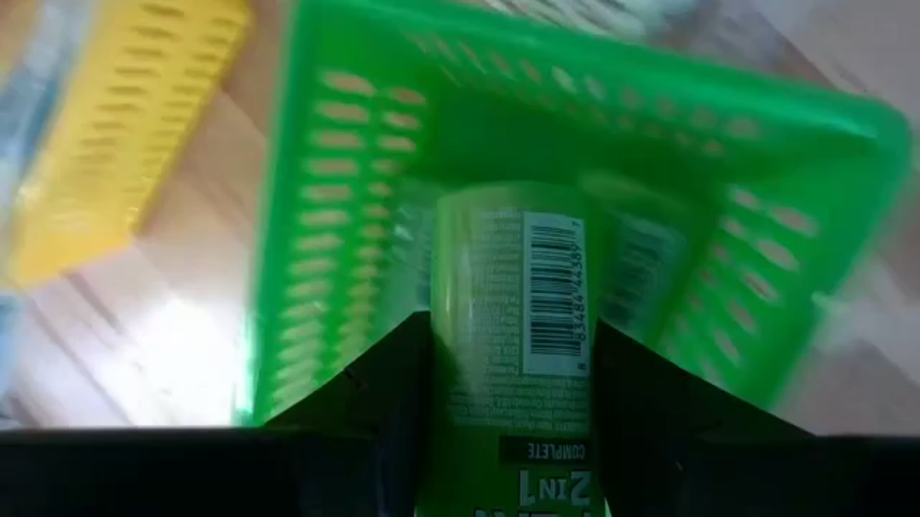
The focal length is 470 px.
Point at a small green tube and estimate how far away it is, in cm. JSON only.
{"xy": [512, 331], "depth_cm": 8.0}
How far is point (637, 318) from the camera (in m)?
0.131
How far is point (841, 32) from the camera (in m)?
0.108
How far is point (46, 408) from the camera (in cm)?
27.2
